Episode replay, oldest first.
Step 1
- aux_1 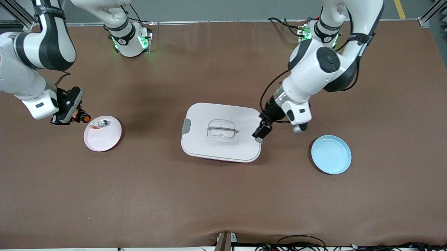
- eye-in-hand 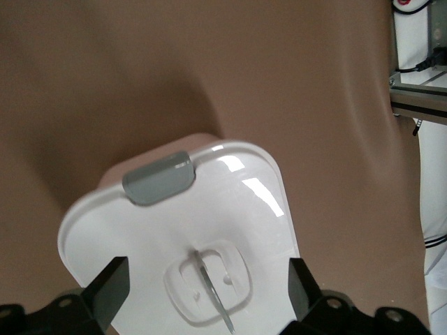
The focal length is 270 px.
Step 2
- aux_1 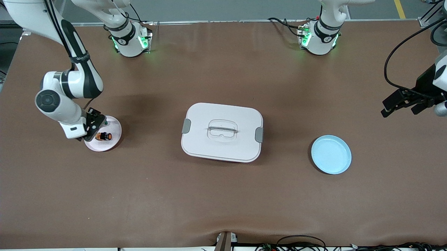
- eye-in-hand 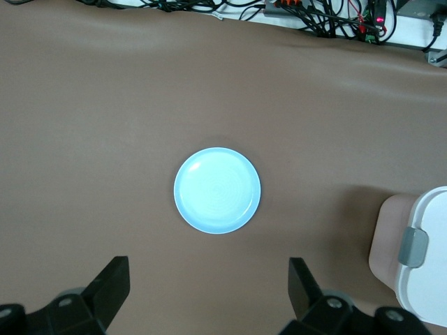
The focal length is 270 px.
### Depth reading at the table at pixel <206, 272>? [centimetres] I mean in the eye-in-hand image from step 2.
59.6 cm.

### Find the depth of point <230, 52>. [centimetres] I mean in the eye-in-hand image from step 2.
60.7 cm.

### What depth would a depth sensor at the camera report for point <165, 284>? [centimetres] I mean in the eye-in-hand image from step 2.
59.2 cm.

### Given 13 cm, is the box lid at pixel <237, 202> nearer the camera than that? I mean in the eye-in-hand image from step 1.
No.

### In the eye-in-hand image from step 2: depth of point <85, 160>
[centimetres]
58.9 cm.

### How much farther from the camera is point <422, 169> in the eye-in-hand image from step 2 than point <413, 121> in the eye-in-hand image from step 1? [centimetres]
8.8 cm.

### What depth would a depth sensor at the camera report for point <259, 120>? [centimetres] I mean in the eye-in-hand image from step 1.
43.1 cm.

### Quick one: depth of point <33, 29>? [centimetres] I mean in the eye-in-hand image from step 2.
58.9 cm.

